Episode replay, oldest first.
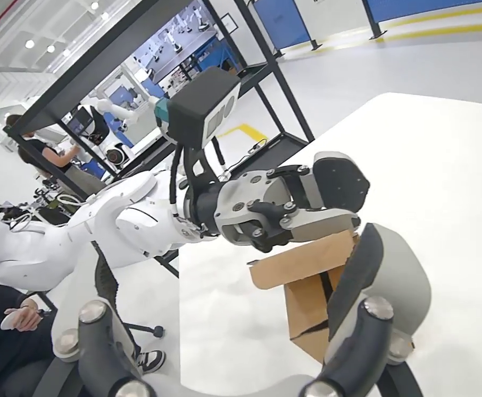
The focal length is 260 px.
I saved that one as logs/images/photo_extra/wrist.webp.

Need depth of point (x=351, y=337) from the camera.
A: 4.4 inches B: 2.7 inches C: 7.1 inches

B: 2.7 inches

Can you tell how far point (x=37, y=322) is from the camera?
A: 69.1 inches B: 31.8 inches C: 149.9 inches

B: 31.8 inches

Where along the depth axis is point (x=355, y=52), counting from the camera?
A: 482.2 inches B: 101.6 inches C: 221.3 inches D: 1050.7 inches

B: 101.6 inches

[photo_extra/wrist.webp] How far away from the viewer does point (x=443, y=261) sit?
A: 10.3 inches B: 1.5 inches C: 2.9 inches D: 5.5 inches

A: 10.3 inches

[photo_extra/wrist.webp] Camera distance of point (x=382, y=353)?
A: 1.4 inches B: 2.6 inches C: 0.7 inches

B: 2.6 inches

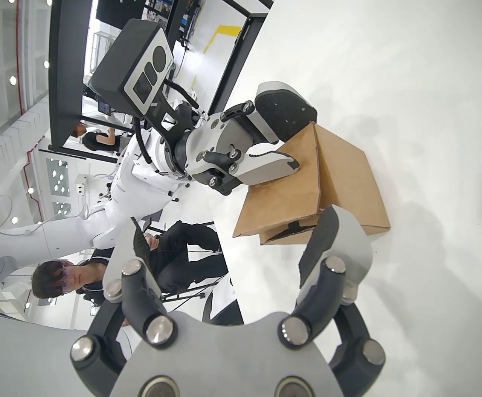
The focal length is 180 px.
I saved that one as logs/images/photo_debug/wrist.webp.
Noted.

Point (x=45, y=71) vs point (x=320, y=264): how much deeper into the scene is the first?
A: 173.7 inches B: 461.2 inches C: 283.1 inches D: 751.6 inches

A: 173.7 inches

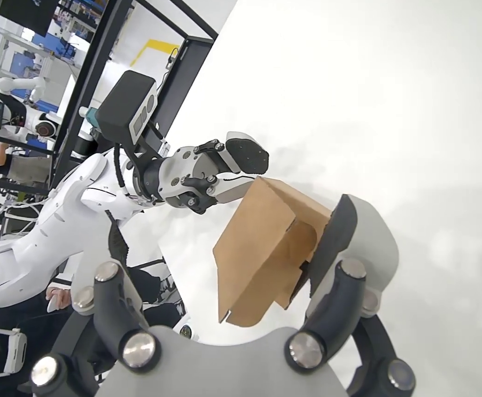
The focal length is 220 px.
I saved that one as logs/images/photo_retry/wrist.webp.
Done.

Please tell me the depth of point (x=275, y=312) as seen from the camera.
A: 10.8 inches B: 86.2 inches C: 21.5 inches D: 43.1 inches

A: 10.8 inches

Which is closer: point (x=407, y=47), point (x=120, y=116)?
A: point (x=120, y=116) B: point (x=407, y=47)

A: point (x=120, y=116)

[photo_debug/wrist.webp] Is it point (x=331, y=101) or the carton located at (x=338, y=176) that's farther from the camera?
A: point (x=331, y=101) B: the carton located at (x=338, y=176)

A: point (x=331, y=101)

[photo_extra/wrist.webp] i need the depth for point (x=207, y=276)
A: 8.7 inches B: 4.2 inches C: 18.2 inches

C: 18.2 inches

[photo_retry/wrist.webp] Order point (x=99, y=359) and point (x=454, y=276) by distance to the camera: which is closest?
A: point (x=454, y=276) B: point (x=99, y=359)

A: point (x=454, y=276)

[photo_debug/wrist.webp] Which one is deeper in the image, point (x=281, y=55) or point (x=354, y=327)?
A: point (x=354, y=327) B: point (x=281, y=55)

B: point (x=281, y=55)

